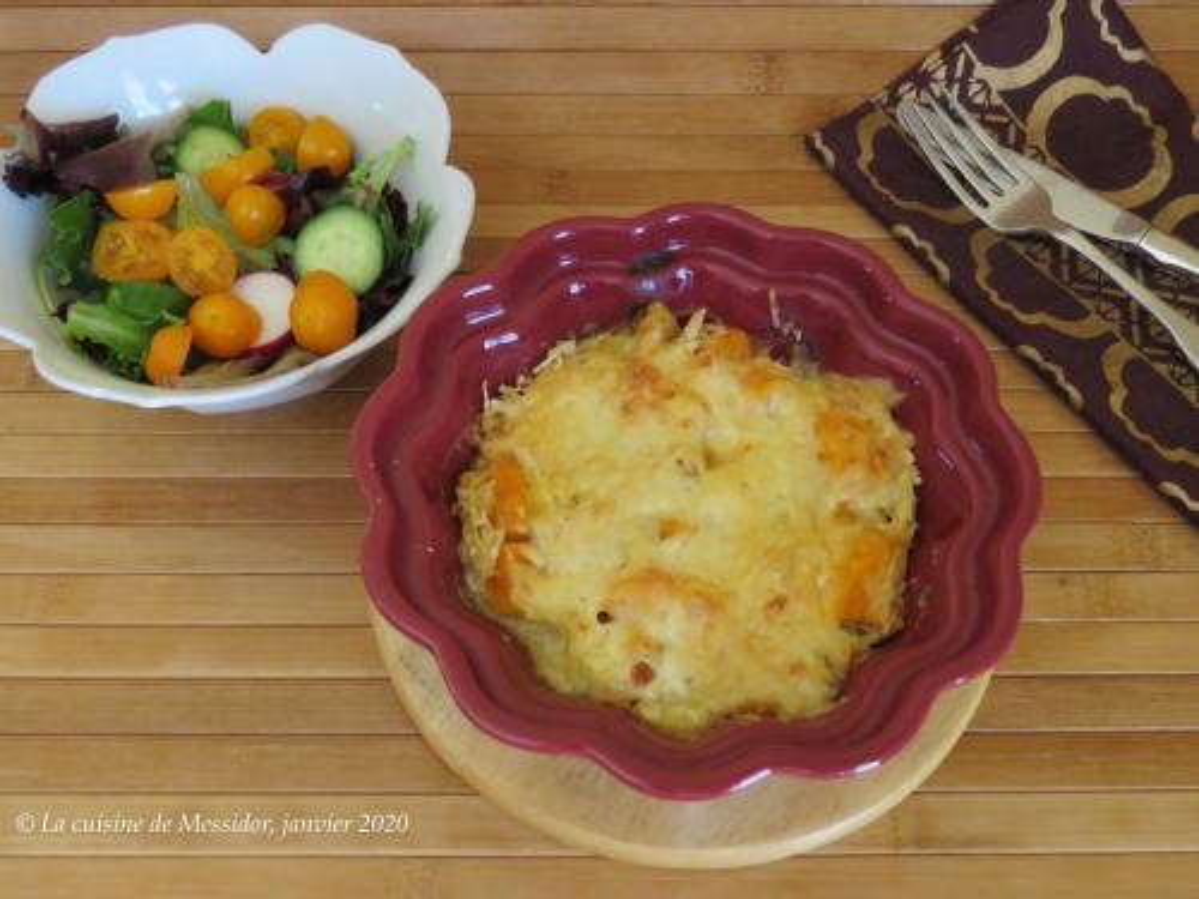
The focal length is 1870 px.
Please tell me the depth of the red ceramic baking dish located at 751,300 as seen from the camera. Approx. 65.5 centimeters
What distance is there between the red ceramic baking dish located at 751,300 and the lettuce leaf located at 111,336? Approx. 23.3 centimeters
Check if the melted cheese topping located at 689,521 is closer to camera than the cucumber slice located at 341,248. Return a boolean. True
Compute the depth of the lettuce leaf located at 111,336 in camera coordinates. Approx. 68.3 centimeters
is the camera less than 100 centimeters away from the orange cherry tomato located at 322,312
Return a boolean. True
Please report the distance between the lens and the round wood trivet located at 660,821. Approx. 60.9 centimeters
